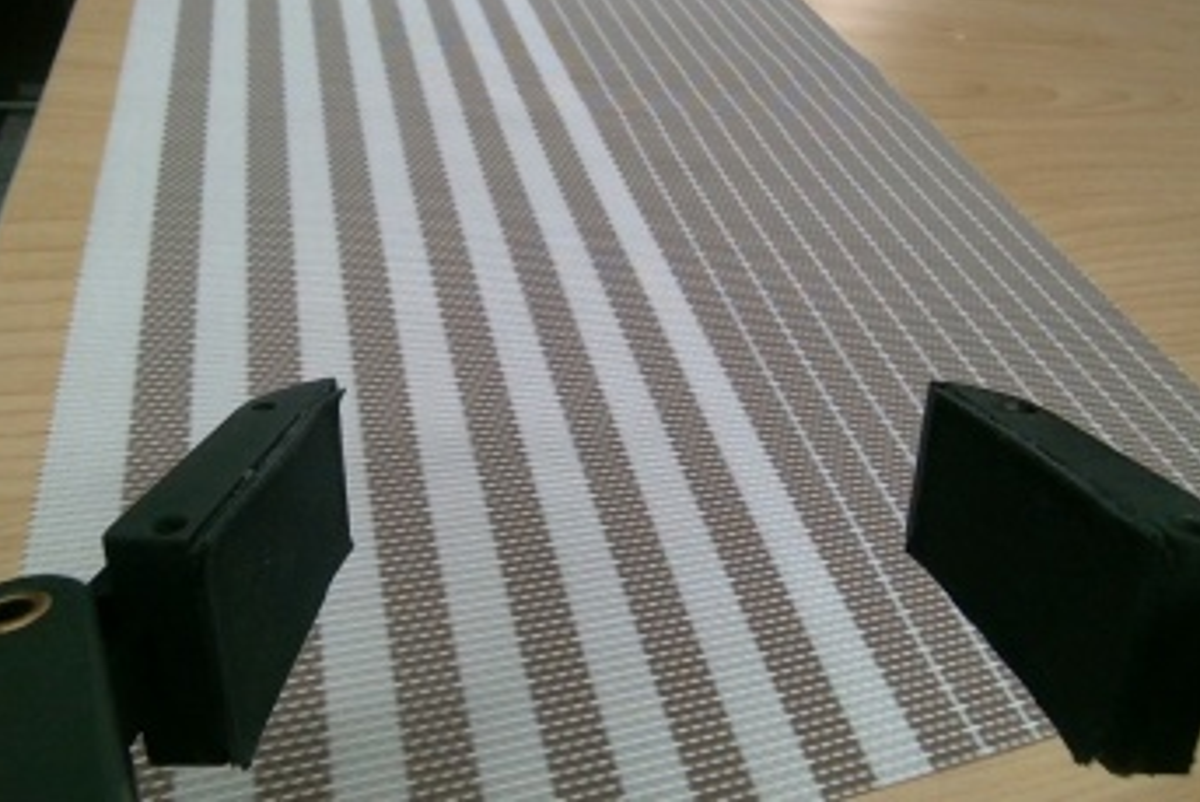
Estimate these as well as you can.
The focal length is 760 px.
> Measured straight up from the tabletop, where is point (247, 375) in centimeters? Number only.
0.0
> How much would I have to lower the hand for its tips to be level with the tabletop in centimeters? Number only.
4.8
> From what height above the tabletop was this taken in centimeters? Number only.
13.5
